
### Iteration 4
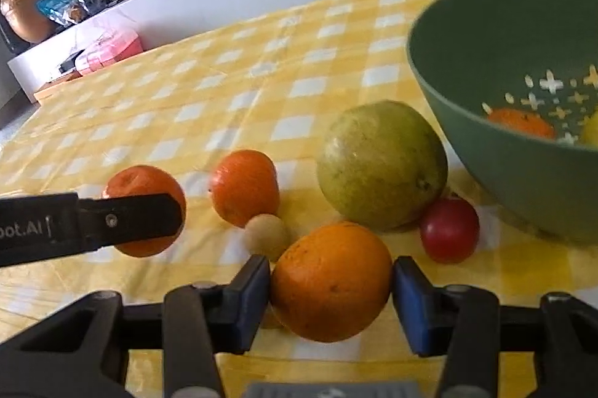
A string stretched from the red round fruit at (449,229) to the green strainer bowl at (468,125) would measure 2.3 in.
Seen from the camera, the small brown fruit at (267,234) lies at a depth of 9.5 in.

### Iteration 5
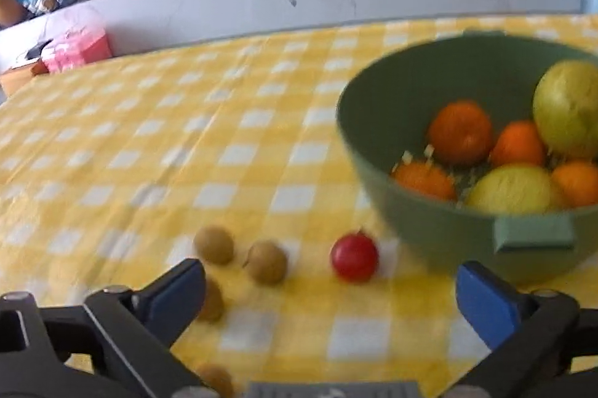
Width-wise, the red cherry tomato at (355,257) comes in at 1.1 in.
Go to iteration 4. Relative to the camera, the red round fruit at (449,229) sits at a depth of 8.1 in.
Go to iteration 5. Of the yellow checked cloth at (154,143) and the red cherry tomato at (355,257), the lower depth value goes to the red cherry tomato.
